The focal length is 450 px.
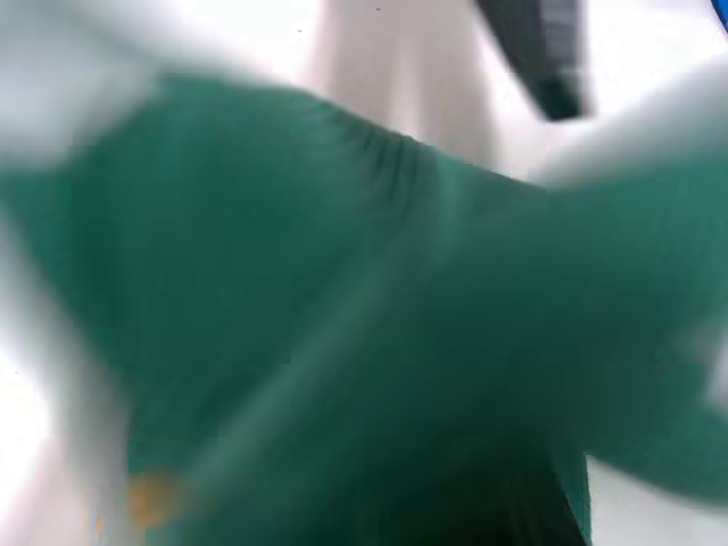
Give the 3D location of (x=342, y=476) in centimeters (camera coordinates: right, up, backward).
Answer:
(-0.4, -3.9, -8.7)

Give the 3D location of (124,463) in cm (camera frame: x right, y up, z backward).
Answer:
(-4.7, -3.8, -8.9)

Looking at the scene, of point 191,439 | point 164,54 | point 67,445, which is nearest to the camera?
point 191,439

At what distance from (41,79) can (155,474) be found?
12.5 centimetres

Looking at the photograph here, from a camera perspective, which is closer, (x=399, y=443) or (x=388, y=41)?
(x=399, y=443)

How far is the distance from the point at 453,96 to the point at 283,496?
129 millimetres

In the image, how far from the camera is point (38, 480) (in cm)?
11.5

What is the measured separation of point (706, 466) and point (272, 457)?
116mm

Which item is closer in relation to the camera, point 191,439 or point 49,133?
point 191,439

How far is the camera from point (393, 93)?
150 mm

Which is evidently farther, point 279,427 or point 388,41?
point 388,41

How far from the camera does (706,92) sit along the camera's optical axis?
0.556 feet

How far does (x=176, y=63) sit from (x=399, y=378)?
0.125 meters

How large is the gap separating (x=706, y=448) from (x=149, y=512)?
131 millimetres

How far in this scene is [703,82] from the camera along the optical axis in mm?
173

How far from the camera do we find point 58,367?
15.1 cm

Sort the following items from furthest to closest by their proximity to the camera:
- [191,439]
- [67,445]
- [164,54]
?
[164,54] > [67,445] > [191,439]

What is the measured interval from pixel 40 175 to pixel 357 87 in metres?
0.106

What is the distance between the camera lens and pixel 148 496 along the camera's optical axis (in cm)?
7.9

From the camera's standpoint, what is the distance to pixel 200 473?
0.079 metres

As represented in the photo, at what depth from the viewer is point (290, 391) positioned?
0.103 metres

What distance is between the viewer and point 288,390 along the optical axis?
4.09 inches

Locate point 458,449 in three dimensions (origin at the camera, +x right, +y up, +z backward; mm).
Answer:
(17, -32, -81)
